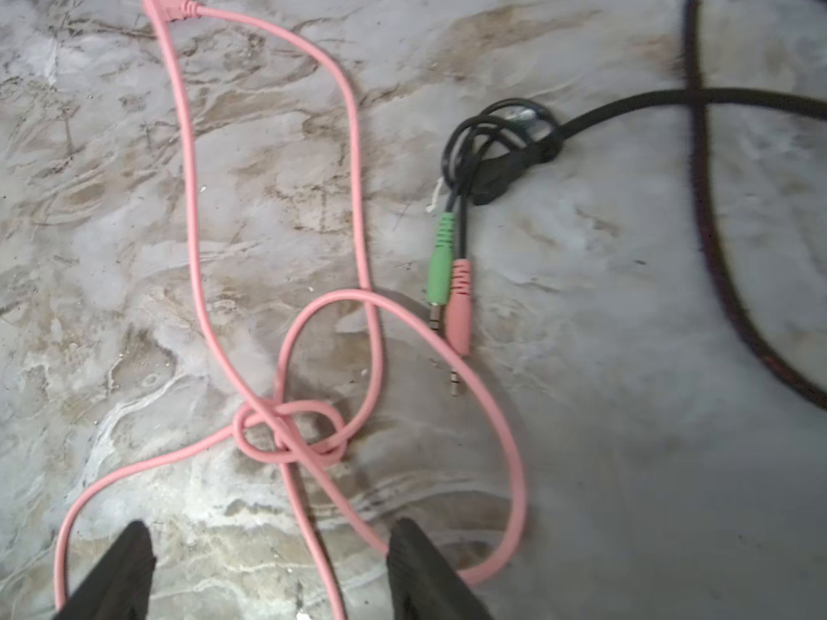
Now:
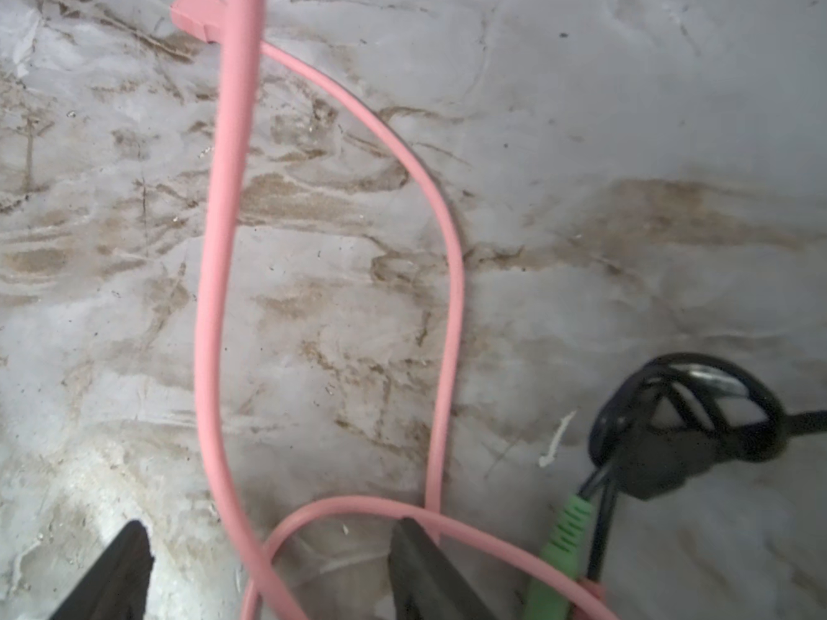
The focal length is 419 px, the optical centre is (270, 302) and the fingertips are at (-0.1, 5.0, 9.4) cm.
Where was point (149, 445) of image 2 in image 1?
[179, 280]
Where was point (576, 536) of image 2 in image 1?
[447, 236]
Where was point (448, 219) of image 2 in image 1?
[345, 82]
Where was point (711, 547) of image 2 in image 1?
[541, 225]
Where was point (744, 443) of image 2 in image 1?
[540, 148]
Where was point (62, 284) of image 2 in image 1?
[104, 203]
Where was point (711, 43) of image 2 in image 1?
out of view
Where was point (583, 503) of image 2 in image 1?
[448, 214]
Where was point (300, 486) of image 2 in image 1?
[278, 273]
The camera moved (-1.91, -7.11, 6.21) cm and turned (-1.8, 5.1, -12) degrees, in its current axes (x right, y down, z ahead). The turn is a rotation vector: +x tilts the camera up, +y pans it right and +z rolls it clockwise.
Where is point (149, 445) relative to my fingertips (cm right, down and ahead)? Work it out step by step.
In image 1: (179, 280)
Lens distortion: small
With the camera's turn undone = (179, 280) rotated by (1.8, -5.1, 12) degrees = (147, 243)
Parallax in y = 243 - 445 = -202 px
Pixels from centre = 243 - 302 = -59 px
Depth = (focal length × move down - pixels from centre × move ahead) / parallax = (419 × (-7.11) - (-59) × 6.21) / (-202) = (-2979.09 - (-366.39)) / (-202) = -2612.7 / (-202) = 12.9 cm
Right of the camera ≈ -3.7 cm
Down from the camera ≈ 4.1 cm
Offset = (right, down, depth) - fingertips = (-3.7, 4.1, 12.9) - (-0.1, 5.0, 9.4) = (-3.6, -0.9, 3.5) cm
Between the fingers? no
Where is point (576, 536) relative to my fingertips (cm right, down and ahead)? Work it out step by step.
In image 1: (447, 236)
Lens distortion: small
With the camera's turn undone = (447, 236) rotated by (1.8, -5.1, 12) degrees = (416, 258)
Parallax in y = 258 - 536 = -278 px
Pixels from centre = 258 - 302 = -44 px
Depth = (focal length × move down - pixels from centre × move ahead) / parallax = (419 × (-7.11) - (-44) × 6.21) / (-278) = (-2979.09 - (-273.24)) / (-278) = -2705.85 / (-278) = 9.7 cm
Right of the camera ≈ 7.2 cm
Down from the camera ≈ 5.1 cm
Offset = (right, down, depth) - fingertips = (7.2, 5.1, 9.7) - (-0.1, 5.0, 9.4) = (7.3, 0.1, 0.3) cm
Between the fingers? no
